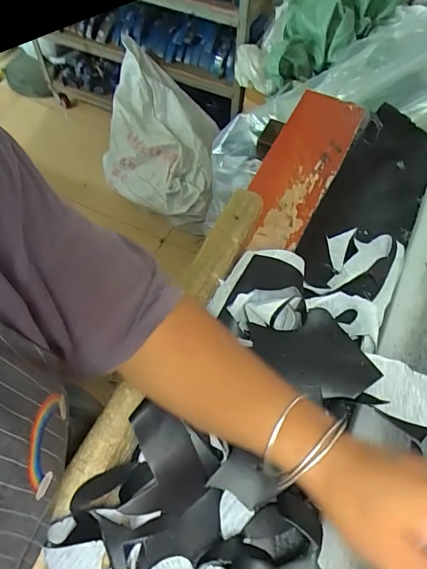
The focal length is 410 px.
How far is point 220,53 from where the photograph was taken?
1424 mm

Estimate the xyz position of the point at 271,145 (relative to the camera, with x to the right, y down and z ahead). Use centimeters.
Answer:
(9.6, -23.0, 68.4)

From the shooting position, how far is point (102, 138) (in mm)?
1779

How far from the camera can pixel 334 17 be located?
107.4cm

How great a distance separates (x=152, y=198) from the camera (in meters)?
1.568

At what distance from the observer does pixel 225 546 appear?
1.252 ft

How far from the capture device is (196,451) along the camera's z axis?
41.2cm

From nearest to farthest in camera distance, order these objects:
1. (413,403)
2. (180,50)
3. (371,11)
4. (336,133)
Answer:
(413,403) < (336,133) < (371,11) < (180,50)

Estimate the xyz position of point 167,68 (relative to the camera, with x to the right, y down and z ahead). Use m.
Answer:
(-0.159, -0.742, 1.422)

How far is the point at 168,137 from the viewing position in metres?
1.497

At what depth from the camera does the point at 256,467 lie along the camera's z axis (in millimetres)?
418

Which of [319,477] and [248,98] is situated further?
[248,98]

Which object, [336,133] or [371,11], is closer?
[336,133]

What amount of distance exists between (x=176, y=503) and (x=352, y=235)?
396mm

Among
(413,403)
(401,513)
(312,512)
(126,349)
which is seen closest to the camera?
(401,513)

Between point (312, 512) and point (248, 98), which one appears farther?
point (248, 98)

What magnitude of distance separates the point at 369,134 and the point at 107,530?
0.637m

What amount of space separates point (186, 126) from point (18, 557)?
4.730 feet

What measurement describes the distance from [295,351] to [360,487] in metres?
0.226

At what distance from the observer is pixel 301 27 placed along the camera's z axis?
45.25 inches

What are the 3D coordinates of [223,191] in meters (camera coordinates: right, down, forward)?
(0.024, -0.231, 1.021)

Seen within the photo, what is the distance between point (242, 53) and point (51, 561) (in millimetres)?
1228

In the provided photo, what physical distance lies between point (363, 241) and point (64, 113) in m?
1.656
